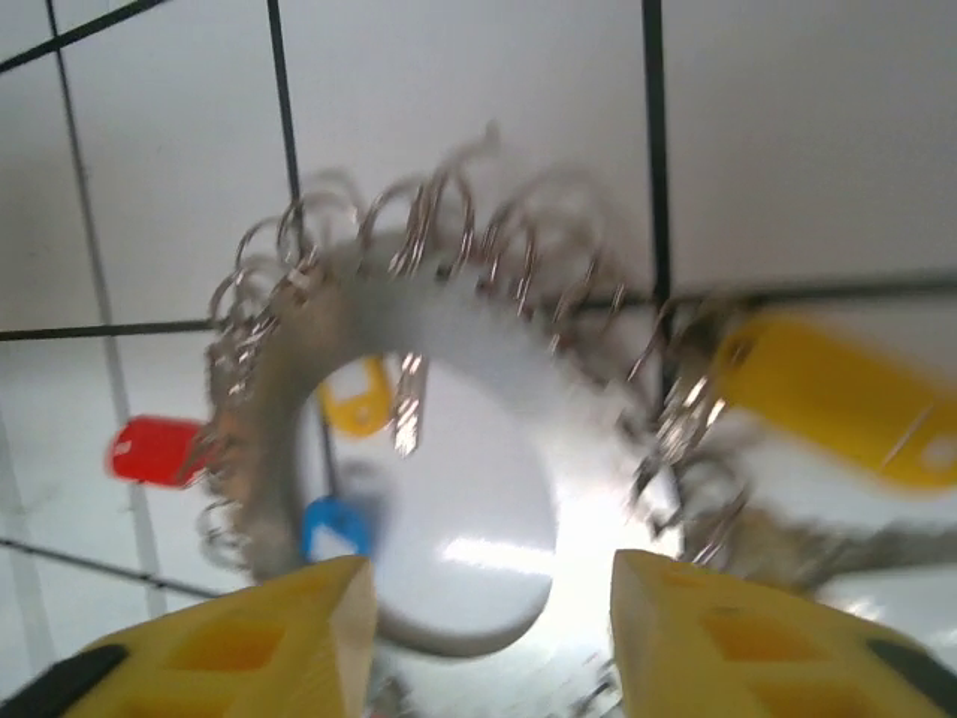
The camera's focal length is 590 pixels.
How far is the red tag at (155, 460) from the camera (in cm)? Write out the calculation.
True span: about 2.3 cm
Endpoints: (152, 483), (162, 418)
Apparent span = sqrt((162 - 152)^2 + (483 - 418)^2) = 66 px
Distance from the camera = focal length * true span / apparent span = 590 * 2.3 / 66 = 20.6 cm
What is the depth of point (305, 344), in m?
0.174
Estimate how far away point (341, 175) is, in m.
0.159
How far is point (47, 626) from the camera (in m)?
0.279
